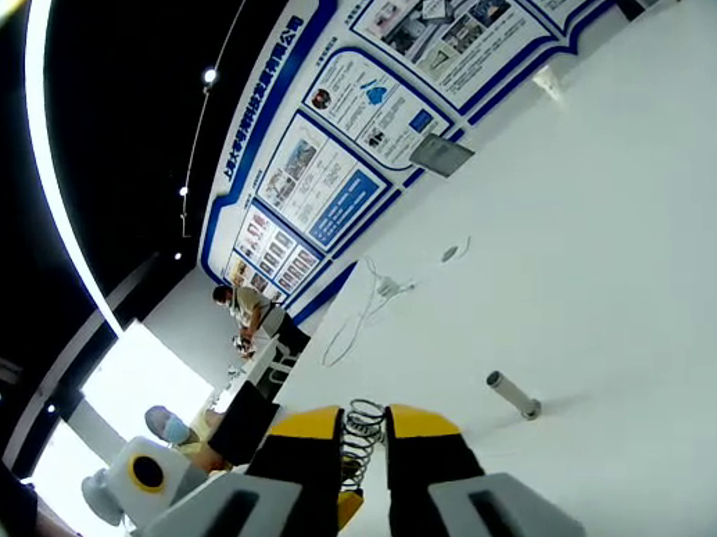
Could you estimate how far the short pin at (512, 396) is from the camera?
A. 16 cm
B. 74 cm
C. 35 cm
A.
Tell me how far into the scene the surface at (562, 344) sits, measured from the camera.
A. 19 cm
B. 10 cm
A.
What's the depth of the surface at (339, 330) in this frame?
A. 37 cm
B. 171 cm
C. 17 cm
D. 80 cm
D.
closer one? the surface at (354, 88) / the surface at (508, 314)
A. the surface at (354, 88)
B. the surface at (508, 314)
B.
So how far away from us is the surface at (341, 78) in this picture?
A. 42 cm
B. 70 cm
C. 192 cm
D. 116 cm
C.
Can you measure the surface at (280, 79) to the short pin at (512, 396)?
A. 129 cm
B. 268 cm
B.
